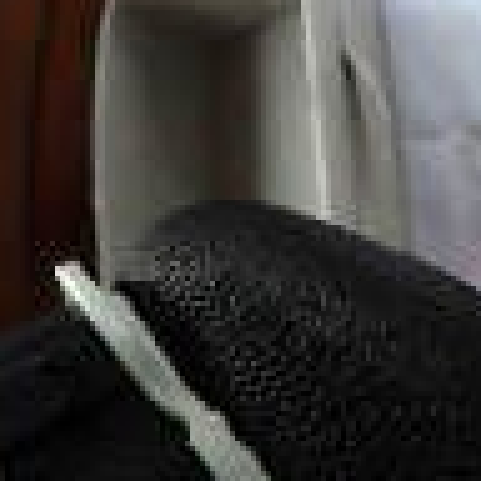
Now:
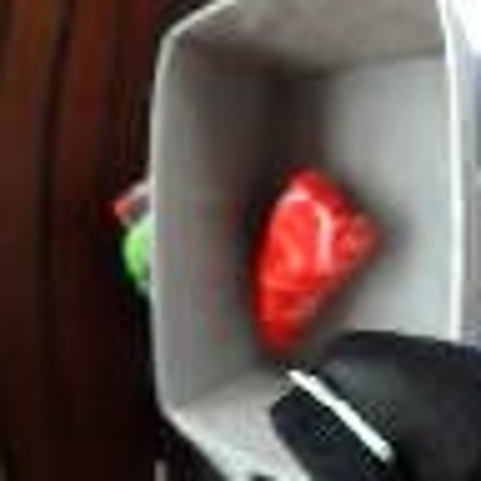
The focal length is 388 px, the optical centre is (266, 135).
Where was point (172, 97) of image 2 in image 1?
[113, 60]
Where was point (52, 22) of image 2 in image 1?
[30, 39]
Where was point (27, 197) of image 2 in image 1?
[14, 204]
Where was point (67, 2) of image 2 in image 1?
[43, 20]
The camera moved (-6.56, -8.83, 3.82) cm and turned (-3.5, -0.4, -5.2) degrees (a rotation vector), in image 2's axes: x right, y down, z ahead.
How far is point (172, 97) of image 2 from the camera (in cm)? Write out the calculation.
Match in image 1: (113, 60)
Lens distortion: too large to triangulate
Depth: about 34.3 cm
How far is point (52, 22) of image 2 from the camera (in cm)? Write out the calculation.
Match in image 1: (30, 39)
Lens distortion: too large to triangulate
Depth: about 89.4 cm
